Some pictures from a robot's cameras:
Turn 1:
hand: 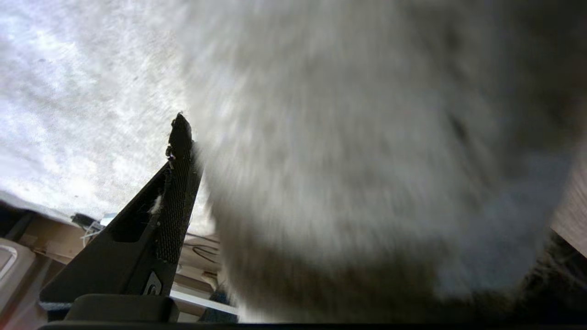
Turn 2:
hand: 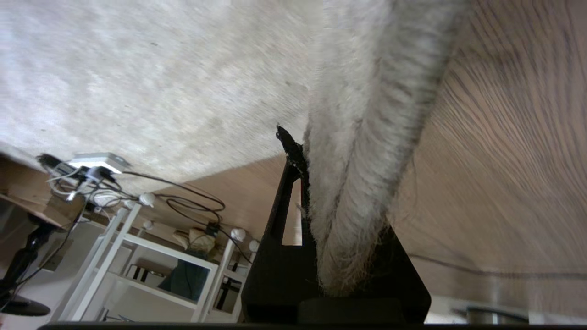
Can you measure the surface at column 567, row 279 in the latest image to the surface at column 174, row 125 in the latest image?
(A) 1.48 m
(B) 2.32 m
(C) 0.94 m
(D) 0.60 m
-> (C) 0.94 m
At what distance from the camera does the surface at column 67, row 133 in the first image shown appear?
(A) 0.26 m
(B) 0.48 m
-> (B) 0.48 m
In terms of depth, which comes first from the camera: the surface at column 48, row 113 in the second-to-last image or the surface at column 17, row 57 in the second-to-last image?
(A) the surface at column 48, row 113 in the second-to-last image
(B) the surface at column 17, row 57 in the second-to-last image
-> (B) the surface at column 17, row 57 in the second-to-last image
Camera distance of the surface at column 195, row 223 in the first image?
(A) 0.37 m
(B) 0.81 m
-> (B) 0.81 m
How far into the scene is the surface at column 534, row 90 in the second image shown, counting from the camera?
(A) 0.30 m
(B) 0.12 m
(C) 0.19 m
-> (A) 0.30 m
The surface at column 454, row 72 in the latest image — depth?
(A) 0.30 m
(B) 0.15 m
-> (A) 0.30 m
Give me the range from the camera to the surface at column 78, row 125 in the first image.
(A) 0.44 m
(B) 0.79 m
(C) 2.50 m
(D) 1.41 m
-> (A) 0.44 m
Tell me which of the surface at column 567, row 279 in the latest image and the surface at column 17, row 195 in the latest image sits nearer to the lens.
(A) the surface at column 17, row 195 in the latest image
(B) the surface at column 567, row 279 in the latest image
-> (B) the surface at column 567, row 279 in the latest image
